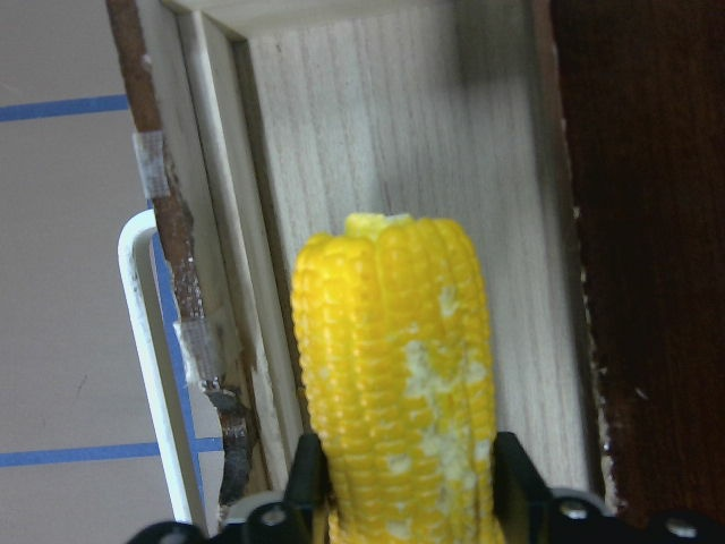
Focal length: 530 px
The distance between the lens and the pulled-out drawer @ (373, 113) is 0.23 m.
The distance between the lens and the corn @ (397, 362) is 0.13 m.
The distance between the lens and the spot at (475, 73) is 0.23 m.
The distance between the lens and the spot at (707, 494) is 0.17 m.
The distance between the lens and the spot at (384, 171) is 0.24 m.
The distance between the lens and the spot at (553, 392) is 0.24 m.
